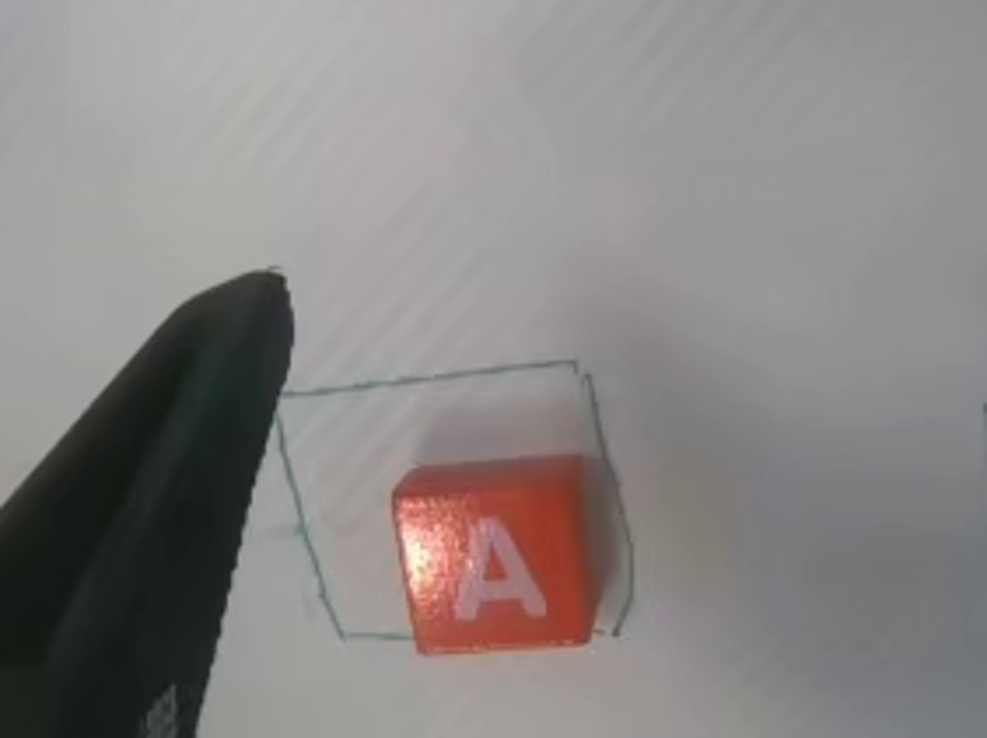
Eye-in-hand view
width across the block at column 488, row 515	30 millimeters
